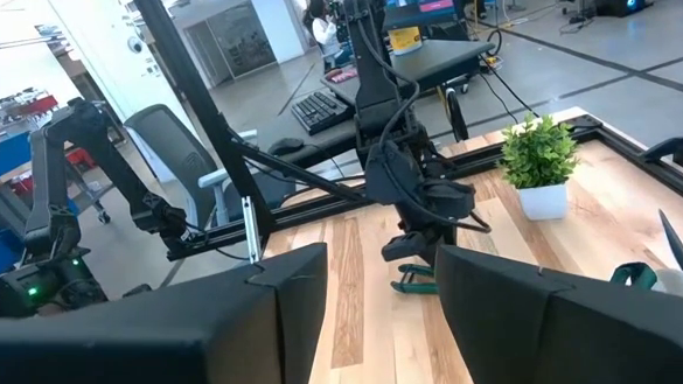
The spot at (220, 8) is at a depth of 477 cm.
As the crow flies, the spot at (271, 225) to the spot at (531, 356) is 85 cm.
The spot at (259, 140) is at a depth of 134 cm.
The real-world distance between the spot at (259, 140) and the spot at (220, 8) is approximately 421 cm.
From where the picture was taken, the spot at (262, 98) is about 431 cm away.
